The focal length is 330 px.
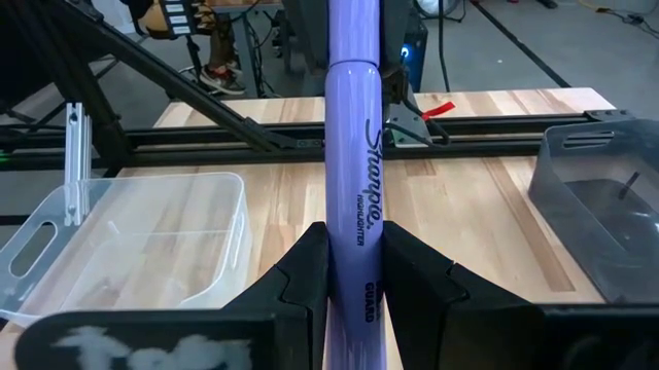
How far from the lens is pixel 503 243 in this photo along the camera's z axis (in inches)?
13.97

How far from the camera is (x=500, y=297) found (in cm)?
6.0

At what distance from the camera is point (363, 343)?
0.09 metres

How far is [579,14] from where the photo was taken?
3311 mm

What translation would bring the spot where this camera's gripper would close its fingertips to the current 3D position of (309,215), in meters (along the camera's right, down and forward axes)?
(-0.033, 0.020, 0.291)

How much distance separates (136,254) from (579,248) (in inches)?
18.19

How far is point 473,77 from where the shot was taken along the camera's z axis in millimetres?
2446

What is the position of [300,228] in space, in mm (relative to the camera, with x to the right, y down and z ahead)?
(-32, 52, 385)

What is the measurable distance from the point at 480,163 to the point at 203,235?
0.37 m

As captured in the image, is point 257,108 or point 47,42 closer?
point 47,42

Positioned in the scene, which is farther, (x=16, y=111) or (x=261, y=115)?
(x=16, y=111)

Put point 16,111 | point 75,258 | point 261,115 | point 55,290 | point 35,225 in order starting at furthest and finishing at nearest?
point 16,111 > point 261,115 > point 75,258 > point 55,290 > point 35,225

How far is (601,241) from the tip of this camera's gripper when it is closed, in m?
0.30

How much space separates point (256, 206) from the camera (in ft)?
1.36

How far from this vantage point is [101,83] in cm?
269.9

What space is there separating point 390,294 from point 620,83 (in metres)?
3.02

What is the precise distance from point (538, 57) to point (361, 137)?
10.455ft

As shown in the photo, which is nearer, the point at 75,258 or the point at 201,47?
the point at 75,258

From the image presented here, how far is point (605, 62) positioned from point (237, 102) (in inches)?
120.31

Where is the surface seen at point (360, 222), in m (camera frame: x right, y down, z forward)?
(0.009, 0.011, 0.092)

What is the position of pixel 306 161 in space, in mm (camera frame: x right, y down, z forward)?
(-31, -30, 474)

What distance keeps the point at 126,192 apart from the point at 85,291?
145 millimetres

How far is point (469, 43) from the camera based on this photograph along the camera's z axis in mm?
2937

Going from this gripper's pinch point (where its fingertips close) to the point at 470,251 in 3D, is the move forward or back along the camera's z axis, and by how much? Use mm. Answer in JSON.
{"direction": "forward", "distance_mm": 240}

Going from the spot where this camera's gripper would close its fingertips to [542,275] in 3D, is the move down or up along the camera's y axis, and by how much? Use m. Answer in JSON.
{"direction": "down", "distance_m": 0.072}

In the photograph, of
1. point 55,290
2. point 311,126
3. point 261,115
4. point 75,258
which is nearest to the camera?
point 55,290

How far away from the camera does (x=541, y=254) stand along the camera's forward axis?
341mm
